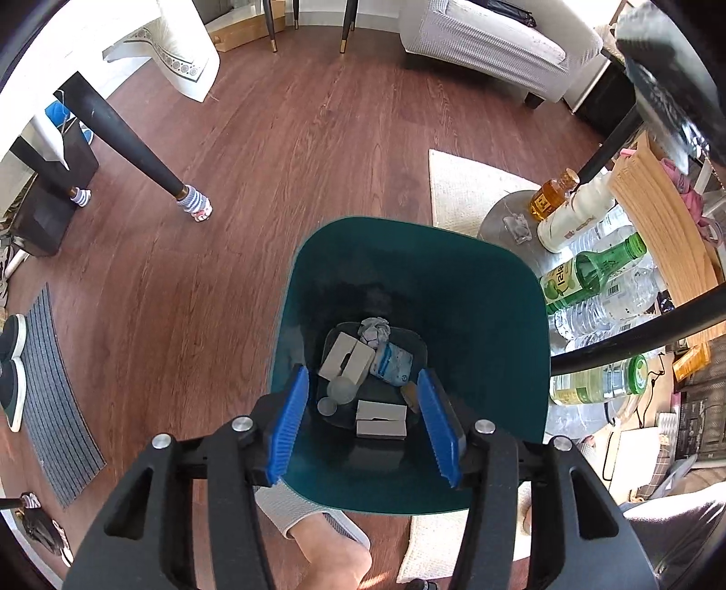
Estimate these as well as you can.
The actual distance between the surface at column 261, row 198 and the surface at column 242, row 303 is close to 23 centimeters.
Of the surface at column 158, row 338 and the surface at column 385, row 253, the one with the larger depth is the surface at column 158, row 338.
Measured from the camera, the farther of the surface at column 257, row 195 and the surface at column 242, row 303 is the surface at column 257, row 195.
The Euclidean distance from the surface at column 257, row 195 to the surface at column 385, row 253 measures 42 centimeters.
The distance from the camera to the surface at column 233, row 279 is 48 centimeters.
